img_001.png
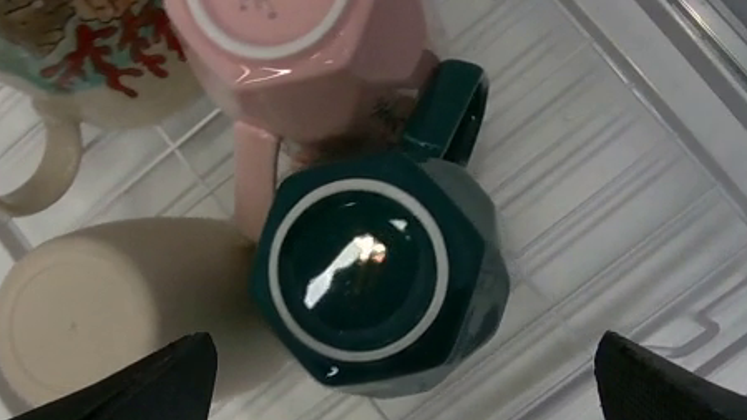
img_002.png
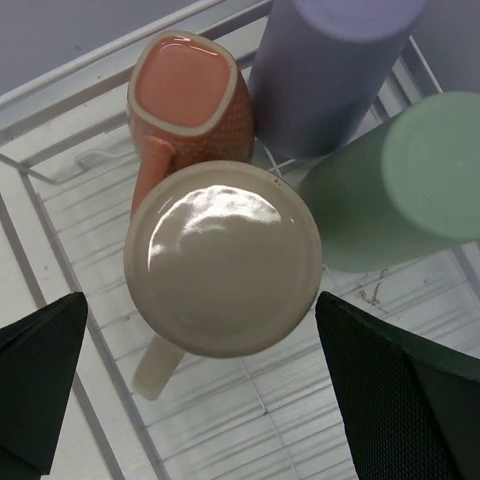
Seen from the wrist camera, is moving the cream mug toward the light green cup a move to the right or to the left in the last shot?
right
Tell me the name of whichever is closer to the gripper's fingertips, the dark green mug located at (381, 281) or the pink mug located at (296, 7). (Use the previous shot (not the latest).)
dark green mug
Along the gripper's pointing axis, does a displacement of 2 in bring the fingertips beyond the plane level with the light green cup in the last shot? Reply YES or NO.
YES
